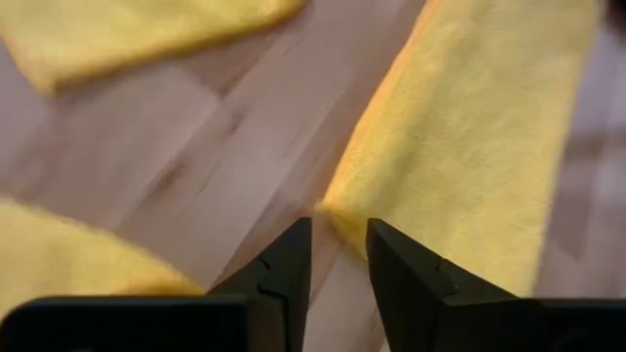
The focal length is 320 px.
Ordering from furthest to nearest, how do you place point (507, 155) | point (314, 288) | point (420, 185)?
point (507, 155)
point (420, 185)
point (314, 288)

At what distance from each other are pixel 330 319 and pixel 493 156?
140mm

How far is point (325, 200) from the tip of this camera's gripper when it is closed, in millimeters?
48

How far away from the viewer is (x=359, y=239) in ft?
0.519

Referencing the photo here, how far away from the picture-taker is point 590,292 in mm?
229

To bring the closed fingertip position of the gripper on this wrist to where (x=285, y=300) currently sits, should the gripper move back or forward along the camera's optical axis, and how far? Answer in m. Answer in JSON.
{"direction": "back", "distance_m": 0.052}

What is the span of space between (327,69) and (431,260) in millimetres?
127

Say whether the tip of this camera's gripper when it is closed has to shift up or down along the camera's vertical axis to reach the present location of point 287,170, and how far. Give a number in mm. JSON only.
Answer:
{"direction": "up", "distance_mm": 23}

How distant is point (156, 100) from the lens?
13.5 cm

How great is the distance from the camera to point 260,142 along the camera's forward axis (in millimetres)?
150

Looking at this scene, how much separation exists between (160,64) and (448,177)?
15.6cm

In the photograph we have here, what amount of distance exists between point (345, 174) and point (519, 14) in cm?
20.8

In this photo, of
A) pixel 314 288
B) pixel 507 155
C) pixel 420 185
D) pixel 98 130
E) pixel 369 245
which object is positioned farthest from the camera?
pixel 507 155

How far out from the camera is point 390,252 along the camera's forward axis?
81 mm

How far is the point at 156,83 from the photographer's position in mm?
136

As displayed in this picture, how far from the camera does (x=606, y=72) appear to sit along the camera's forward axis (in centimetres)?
28.8

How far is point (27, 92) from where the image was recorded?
117 millimetres

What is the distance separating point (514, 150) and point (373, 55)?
114 mm

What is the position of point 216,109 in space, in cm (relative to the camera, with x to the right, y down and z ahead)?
(-4.5, -3.2, 14.4)

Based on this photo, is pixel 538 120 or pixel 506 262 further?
pixel 538 120

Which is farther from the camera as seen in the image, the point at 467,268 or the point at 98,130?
the point at 467,268

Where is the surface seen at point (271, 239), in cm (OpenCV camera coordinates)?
(-2.0, 2.7, 14.4)

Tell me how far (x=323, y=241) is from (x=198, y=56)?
0.105 meters

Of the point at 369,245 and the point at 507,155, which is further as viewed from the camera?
the point at 507,155

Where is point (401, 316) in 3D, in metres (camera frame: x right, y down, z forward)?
(0.021, 0.033, 0.075)

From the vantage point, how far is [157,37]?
0.137 meters

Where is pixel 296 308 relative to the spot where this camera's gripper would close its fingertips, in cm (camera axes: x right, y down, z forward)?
(-1.4, 1.0, -3.8)
